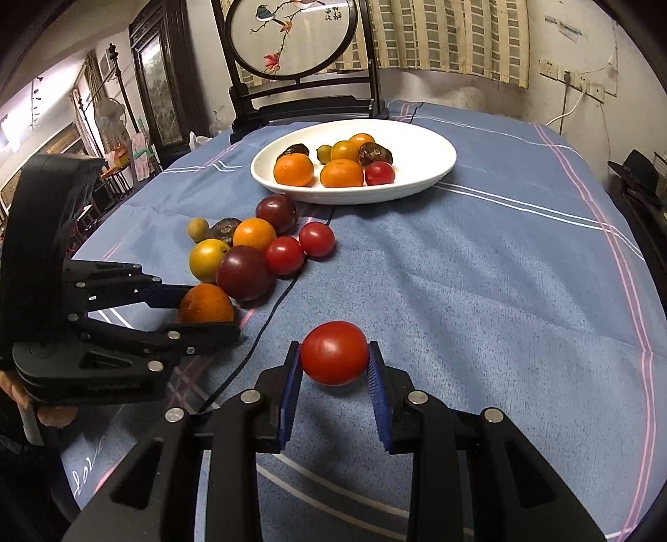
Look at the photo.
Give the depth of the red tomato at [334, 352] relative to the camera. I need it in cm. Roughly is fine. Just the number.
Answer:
10
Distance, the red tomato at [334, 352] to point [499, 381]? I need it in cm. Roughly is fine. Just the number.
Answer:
10
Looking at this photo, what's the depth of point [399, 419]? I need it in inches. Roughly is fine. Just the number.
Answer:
3
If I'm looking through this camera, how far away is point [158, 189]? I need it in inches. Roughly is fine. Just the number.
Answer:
16
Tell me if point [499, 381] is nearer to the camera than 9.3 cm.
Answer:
nope
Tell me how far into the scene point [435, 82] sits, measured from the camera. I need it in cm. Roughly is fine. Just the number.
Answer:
77
